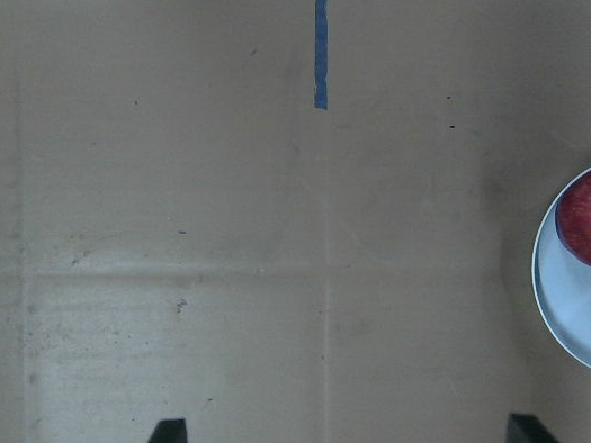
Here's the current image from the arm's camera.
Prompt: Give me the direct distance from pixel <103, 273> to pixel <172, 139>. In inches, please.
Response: 4.9 inches

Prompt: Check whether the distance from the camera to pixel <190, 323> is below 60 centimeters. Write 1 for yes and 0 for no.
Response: 1

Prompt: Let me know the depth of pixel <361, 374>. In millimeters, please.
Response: 426 millimeters

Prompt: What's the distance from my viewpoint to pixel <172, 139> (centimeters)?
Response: 42.9 centimeters

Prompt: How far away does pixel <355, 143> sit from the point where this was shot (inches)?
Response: 16.8 inches

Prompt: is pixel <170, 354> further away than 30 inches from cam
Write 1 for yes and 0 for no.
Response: 0

